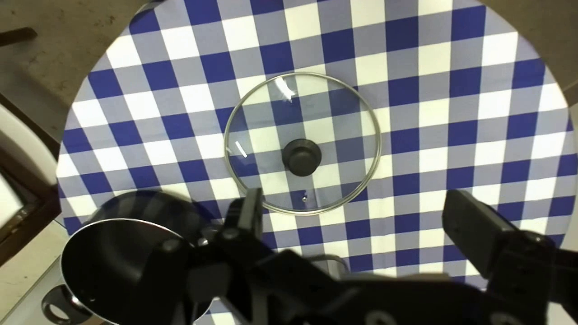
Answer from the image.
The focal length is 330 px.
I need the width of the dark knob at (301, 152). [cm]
5.4cm, roughly.

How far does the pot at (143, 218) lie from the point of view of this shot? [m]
It's 0.490m away.

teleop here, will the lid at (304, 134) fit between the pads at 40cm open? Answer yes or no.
yes

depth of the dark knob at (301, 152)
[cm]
47.4cm from the camera.

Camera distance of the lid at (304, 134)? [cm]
The lid at (304, 134) sits about 52.1cm away.

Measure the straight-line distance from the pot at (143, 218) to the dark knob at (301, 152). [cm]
About 25.3cm.

